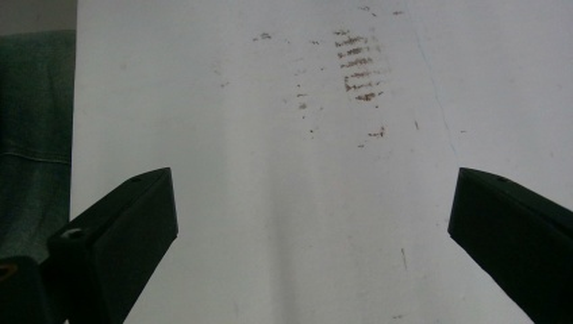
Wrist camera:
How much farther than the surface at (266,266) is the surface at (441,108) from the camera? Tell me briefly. 4 cm, approximately.
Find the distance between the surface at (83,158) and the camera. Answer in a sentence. The depth is 22 cm.
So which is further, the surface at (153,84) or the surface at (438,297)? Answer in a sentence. The surface at (153,84) is more distant.
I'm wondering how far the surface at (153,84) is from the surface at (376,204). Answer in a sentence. It's about 20 cm.
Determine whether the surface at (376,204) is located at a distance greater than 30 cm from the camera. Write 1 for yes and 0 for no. 0
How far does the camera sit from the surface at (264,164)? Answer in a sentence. I'd estimate 23 cm.
